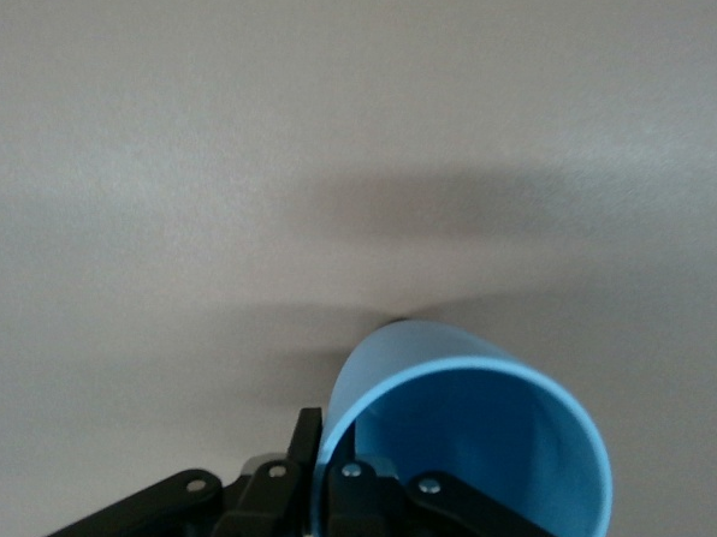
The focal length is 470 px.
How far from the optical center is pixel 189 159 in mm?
198

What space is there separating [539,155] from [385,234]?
75mm

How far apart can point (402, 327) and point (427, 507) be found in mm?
94

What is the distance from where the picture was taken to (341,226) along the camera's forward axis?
204 mm

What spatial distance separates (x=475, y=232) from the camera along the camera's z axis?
20.6cm

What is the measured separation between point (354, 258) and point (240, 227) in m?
0.052

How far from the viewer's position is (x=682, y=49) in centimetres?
19.7

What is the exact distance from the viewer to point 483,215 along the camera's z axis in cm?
20.5

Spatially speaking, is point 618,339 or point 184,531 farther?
point 618,339

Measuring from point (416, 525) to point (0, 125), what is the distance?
0.221 m

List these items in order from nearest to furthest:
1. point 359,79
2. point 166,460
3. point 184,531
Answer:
point 184,531
point 359,79
point 166,460

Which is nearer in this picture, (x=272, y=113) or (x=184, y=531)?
(x=184, y=531)

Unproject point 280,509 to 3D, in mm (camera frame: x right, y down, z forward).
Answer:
(-17, 53, 101)

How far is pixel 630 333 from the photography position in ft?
0.704

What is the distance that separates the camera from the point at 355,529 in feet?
0.296

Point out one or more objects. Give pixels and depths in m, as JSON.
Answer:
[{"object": "blue cup", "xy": [470, 442], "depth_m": 0.193}]

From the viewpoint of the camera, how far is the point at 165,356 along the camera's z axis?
21.0 centimetres

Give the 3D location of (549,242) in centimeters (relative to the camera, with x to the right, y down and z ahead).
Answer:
(8.5, -1.2, 20.8)
